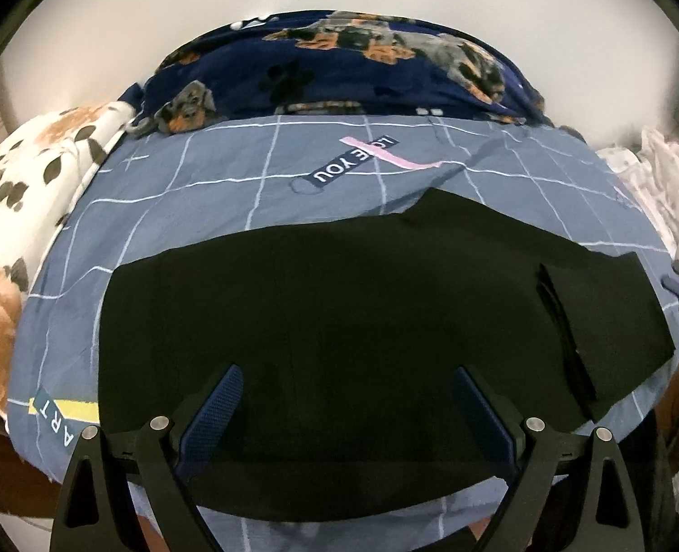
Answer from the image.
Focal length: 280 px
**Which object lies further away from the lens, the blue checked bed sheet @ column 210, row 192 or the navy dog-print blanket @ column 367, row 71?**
the navy dog-print blanket

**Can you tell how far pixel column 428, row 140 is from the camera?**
0.342 metres

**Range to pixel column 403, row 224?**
0.212 metres

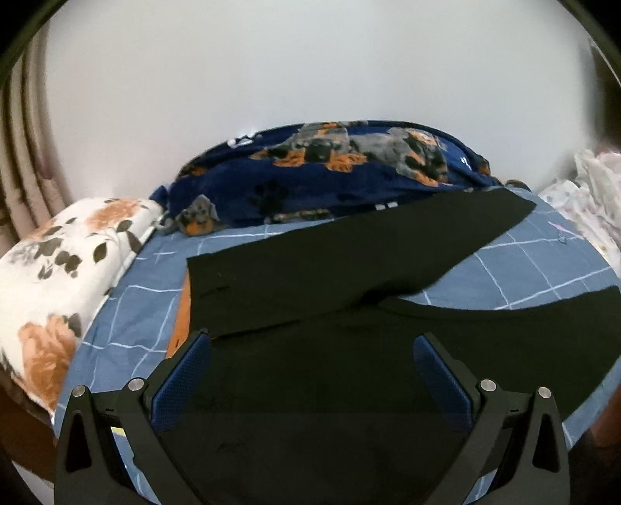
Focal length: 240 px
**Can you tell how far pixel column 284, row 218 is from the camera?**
0.457 metres

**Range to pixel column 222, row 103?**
0.475 metres

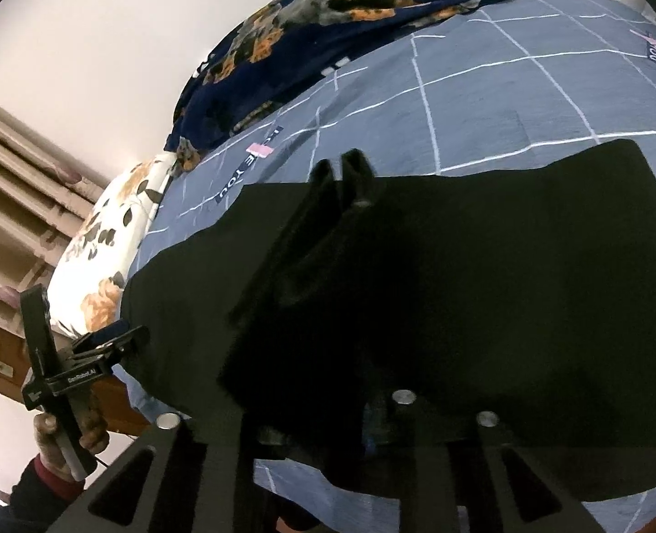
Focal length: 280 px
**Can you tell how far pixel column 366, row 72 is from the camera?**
0.292 metres

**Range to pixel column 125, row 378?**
0.372 metres

